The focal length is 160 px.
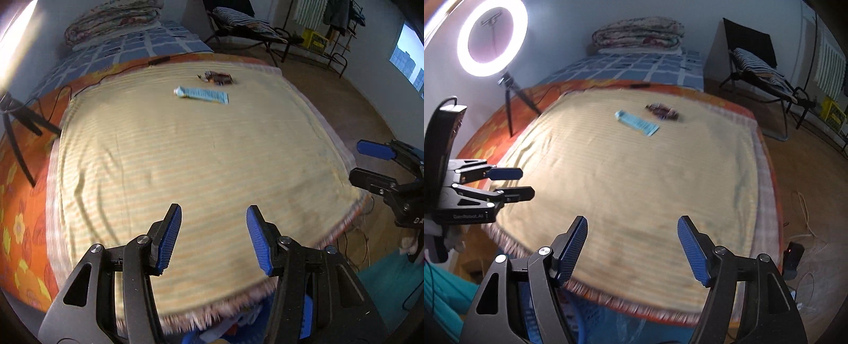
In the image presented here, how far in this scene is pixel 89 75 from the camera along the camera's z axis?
0.356 metres

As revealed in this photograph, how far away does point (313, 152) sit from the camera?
27.9cm

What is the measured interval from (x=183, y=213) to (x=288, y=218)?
0.473 feet

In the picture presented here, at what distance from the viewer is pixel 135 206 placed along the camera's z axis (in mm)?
182

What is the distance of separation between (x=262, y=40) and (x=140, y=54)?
2.629 feet

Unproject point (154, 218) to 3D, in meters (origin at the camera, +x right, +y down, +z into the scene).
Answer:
(-0.069, 0.060, 0.180)

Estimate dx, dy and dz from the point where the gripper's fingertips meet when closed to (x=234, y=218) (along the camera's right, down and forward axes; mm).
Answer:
(27, 28, 64)

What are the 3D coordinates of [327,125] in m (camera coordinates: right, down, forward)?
(0.312, -0.114, 0.355)

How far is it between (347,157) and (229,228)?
347 millimetres

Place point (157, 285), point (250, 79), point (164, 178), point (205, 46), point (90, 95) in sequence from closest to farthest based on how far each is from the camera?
point (157, 285), point (164, 178), point (90, 95), point (250, 79), point (205, 46)

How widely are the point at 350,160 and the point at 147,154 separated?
1.469 ft

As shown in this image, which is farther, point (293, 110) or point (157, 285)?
point (293, 110)

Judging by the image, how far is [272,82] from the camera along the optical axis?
0.399 meters

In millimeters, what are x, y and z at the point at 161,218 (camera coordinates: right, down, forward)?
(-61, 60, 181)

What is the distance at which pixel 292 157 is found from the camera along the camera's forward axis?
0.854 ft

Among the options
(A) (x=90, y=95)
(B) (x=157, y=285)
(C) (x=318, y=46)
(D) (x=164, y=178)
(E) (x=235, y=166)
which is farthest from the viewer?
(C) (x=318, y=46)

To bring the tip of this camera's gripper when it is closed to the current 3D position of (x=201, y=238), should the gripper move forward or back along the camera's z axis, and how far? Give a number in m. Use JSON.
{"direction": "forward", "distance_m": 0.046}

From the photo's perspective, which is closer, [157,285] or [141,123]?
[157,285]

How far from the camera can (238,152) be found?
0.246 meters

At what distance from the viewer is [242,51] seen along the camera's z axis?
1.374 metres

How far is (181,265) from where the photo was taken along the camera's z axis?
0.158 m

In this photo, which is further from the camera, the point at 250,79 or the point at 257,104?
the point at 250,79

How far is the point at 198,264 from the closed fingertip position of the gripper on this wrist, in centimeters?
8.2

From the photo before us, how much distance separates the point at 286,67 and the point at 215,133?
1.594 metres

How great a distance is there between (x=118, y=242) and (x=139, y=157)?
4.76 inches

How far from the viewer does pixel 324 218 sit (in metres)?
0.212

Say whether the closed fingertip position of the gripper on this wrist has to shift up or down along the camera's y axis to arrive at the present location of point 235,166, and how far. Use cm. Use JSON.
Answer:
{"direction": "up", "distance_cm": 3.6}
